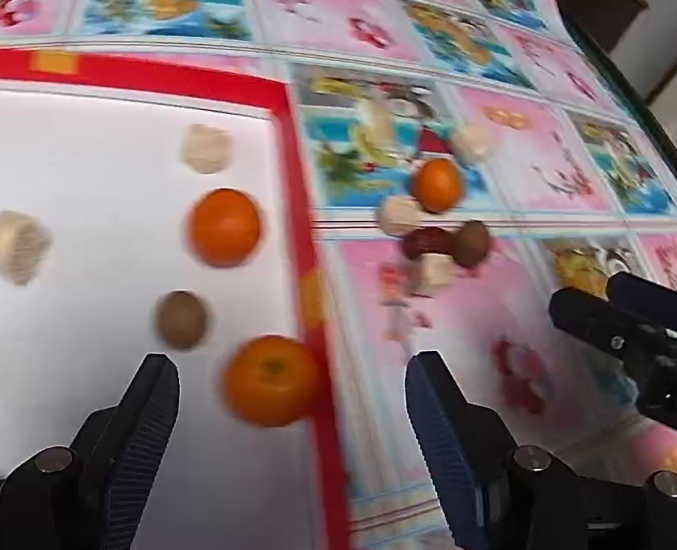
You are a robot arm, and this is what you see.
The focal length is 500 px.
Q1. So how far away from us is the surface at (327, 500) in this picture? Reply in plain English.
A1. By my estimate, the surface at (327, 500) is 6.7 inches from the camera.

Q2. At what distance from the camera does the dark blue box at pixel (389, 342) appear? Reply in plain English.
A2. This photo doesn't show any dark blue box.

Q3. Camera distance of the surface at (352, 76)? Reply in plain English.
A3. The surface at (352, 76) appears at a camera distance of 13.2 inches.

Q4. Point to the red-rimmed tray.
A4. (2, 63)

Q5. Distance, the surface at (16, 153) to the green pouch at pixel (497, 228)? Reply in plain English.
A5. I can't see the green pouch here.

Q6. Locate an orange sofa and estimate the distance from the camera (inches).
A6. The camera can't see the orange sofa from here.

